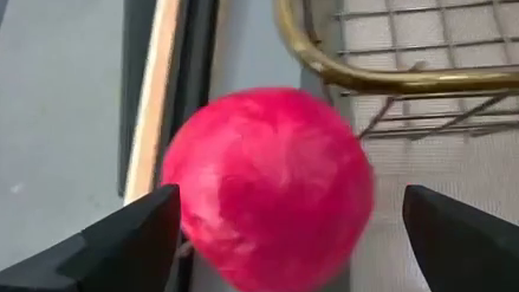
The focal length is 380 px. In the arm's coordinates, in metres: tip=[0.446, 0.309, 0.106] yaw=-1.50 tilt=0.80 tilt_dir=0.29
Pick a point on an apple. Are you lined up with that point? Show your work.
Apple: pixel (267, 192)
Where the gripper would land if lowered straight down: (296, 204)
Gap right in the picture ≈ -0.009 m
Gap up in the picture ≈ 0.004 m
Picture right, in the arm's axes = (cos(yaw), sin(yaw)) = (cos(-1.50), sin(-1.50)) = (0.071, -0.997)
Picture up, in the arm's axes = (-sin(yaw), cos(yaw)) = (0.997, 0.071)
Move = gap right × picture right + gap up × picture up = -0.009 × (0.071, -0.997) + 0.004 × (0.997, 0.071) = (0.003, 0.009) m
New position = tip + move = (0.446, 0.309) + (0.003, 0.009) = (0.449, 0.318) m
Length of the move = √(0.003² + 0.009²) = 0.009 m
Lined up (within 0.02 m)? 0.009 < 0.02, so yes
